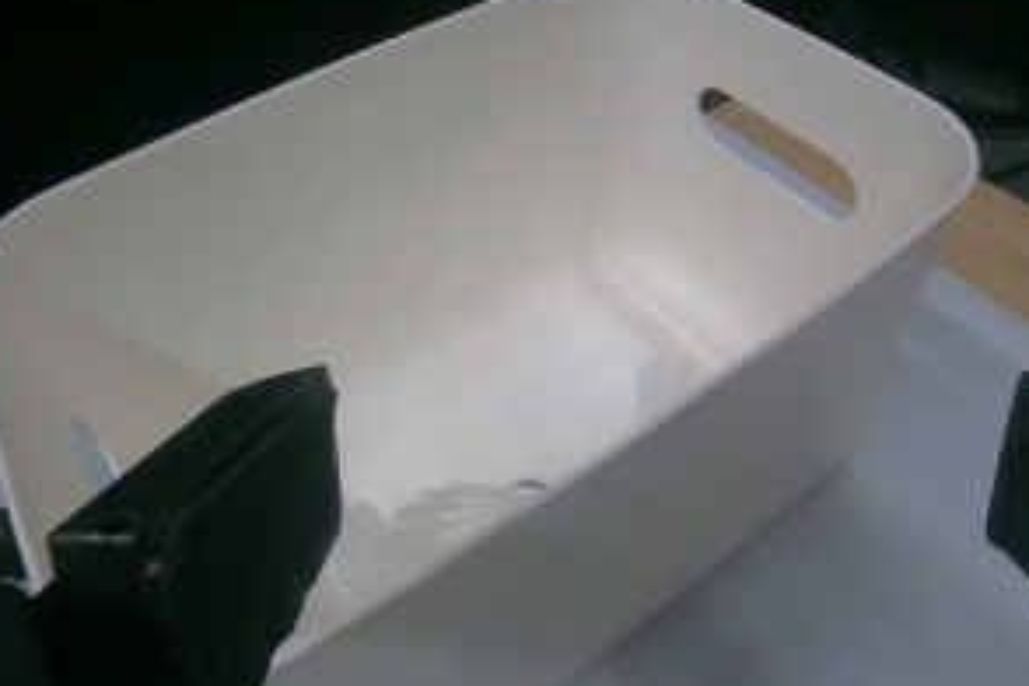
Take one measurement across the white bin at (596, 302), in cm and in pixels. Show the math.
Actual size: about 22.0 cm
Edge pixels: (297, 80), (676, 592)
Size in pixels = sqrt((676 - 297)^2 + (592 - 80)^2) = 637 px
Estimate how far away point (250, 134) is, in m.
0.258
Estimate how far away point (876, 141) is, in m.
0.247
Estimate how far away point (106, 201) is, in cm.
23.9
